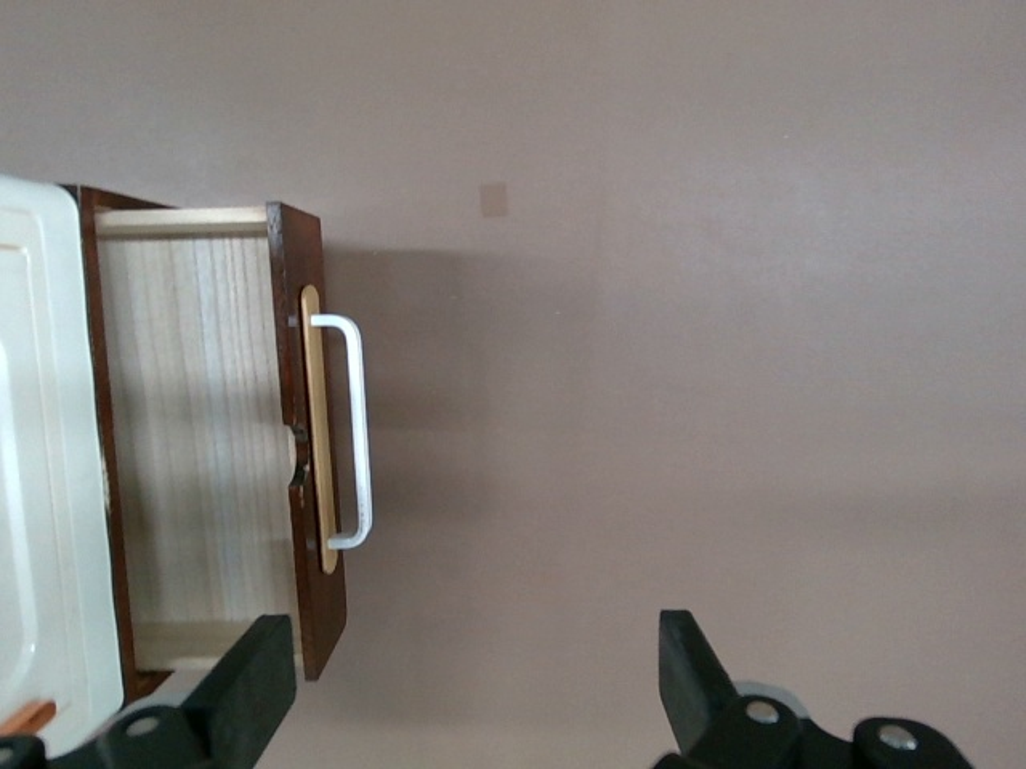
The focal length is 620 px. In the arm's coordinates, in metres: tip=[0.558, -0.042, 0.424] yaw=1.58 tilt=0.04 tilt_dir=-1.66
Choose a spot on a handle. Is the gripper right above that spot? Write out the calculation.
Handle: at (323, 321)
Spot straight below the gripper: (520, 377)
Gap right in the image ≈ -0.127 m
Gap up in the image ≈ 0.060 m
Image right, in the arm's axes = (cos(yaw), sin(yaw)) = (cos(1.58), sin(1.58)) = (-0.009, 1.000)
Image up, in the arm's axes = (-sin(yaw), cos(yaw)) = (-1.000, -0.009)
Move = gap right × image right + gap up × image up = -0.127 × (-0.009, 1.000) + 0.060 × (-1.000, -0.009) = (-0.059, -0.128) m
New position = tip + move = (0.558, -0.042) + (-0.059, -0.128) = (0.499, -0.170) m
Length of the move = √((-0.059)² + (-0.128)²) = 0.141 m
Lined up (within 0.02 m)? 0.141 ≥ 0.02, so no
